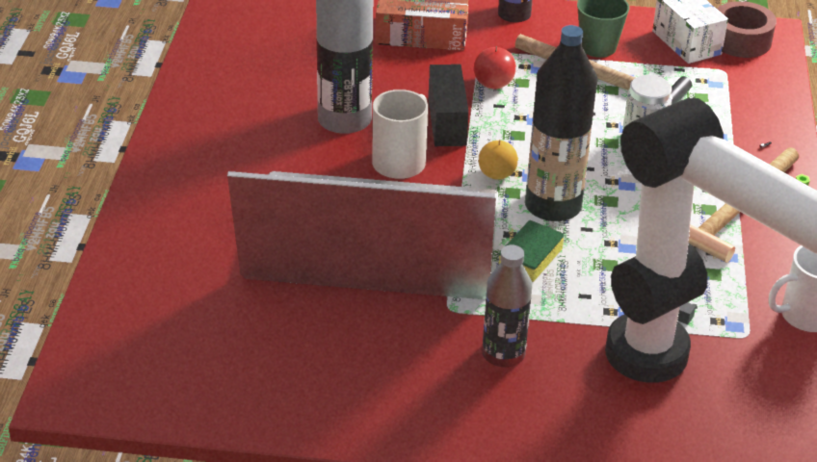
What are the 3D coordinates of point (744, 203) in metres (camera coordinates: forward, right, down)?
(1.905, 0.406, -0.033)

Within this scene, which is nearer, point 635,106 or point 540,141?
point 540,141

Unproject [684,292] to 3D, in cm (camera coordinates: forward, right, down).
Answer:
(204.4, 35.8, 7.9)

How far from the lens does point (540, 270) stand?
2.277 metres

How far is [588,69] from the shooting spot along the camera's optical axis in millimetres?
2234

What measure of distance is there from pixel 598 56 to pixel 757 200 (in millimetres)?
872

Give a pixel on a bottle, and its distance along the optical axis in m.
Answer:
[507,310], 2.070 m

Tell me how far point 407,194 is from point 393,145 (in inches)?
13.63

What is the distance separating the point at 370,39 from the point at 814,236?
2.769 ft

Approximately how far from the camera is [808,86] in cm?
267.2

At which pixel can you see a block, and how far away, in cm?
(686, 313), 219.8 cm

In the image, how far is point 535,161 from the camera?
7.640ft

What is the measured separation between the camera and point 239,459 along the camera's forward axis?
2.020 meters

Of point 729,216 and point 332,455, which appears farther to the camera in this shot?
point 729,216

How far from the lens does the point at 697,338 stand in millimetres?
2190

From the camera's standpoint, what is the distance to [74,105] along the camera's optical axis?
13.663 ft

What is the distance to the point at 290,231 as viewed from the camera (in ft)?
7.091

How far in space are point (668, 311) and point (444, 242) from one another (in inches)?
12.45

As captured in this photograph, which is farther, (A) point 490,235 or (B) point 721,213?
(B) point 721,213
